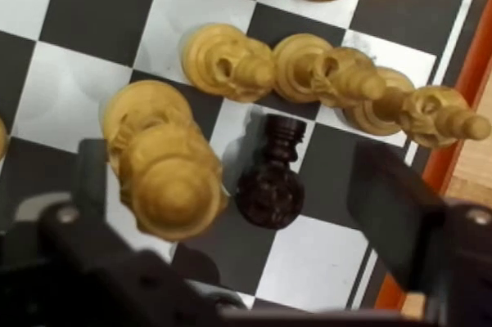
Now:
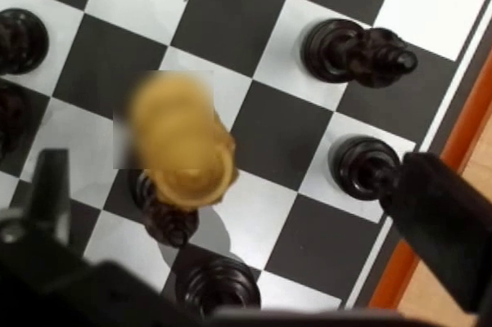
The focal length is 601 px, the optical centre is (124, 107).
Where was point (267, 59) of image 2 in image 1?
out of view
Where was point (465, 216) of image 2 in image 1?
on the gripper
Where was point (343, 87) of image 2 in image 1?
out of view
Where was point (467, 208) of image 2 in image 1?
on the gripper
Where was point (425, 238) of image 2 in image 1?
on the gripper
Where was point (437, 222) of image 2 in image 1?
on the gripper
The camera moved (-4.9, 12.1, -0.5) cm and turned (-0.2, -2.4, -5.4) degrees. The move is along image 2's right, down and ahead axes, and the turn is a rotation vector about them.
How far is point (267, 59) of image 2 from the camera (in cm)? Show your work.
Same point in image 1: out of view, so can't triangulate
Depth by eye ~ 26.4 cm
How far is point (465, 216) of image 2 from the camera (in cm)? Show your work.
Same point in image 1: it moves with the camera, so can't triangulate
Depth by eye ~ 12.8 cm
